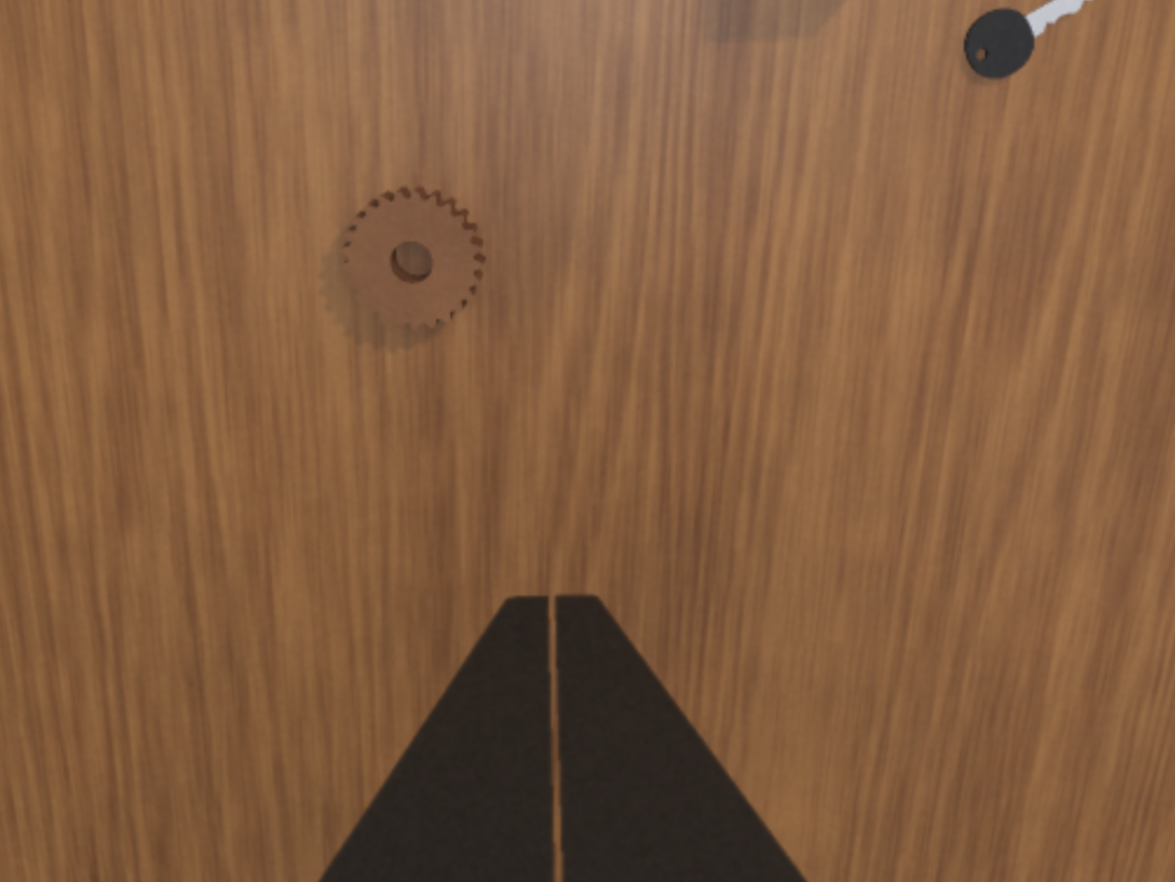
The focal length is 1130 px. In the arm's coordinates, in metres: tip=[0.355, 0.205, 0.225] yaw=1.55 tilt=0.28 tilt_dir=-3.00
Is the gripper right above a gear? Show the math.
Gear: pixel (392, 280)
Going straight down, the gripper lands at: (579, 199)
Offset right in the image ≈ -0.067 m
Offset up in the image ≈ -0.026 m
Image right, in the arm's axes = (cos(yaw), sin(yaw)) = (cos(1.55), sin(1.55)) = (0.021, 1.000)
Image up, in the arm's axes = (-sin(yaw), cos(yaw)) = (-1.000, 0.021)
Move = offset right · image right + offset up · image up = -0.067 · (0.021, 1.000) + (-0.026) · (-1.000, 0.021) = (0.025, -0.068) m
New position = tip + move = (0.355, 0.205) + (0.025, -0.068) = (0.380, 0.137) m
Length of the move = √(0.025² + (-0.068)²) = 0.072 m
Lined up (within 0.02 m)? 0.072 ≥ 0.02, so no
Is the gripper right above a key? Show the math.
Key: pixel (1016, 34)
Going straight down, the gripper lands at: (579, 199)
Offset right in the image ≈ 0.151 m
Offset up in the image ≈ 0.056 m
Image right, in the arm's axes = (cos(yaw), sin(yaw)) = (cos(1.55), sin(1.55)) = (0.021, 1.000)
Image up, in the arm's axes = (-sin(yaw), cos(yaw)) = (-1.000, 0.021)
Move = offset right · image right + offset up · image up = 0.151 · (0.021, 1.000) + 0.056 · (-1.000, 0.021) = (-0.053, 0.152) m
New position = tip + move = (0.355, 0.205) + (-0.053, 0.152) = (0.302, 0.357) m
Length of the move = √((-0.053)² + 0.152²) = 0.161 m
Lined up (within 0.02 m)? 0.161 ≥ 0.02, so no
